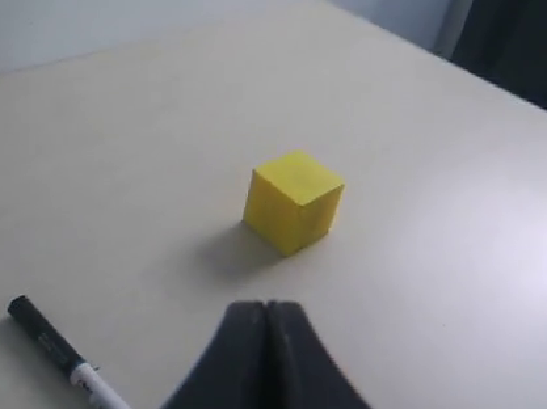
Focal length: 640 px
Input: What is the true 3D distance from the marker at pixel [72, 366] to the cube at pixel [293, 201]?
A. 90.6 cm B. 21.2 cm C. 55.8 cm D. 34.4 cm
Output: B
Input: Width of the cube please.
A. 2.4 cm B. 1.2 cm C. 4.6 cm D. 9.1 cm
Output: D
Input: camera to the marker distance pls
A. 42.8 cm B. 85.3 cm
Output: A
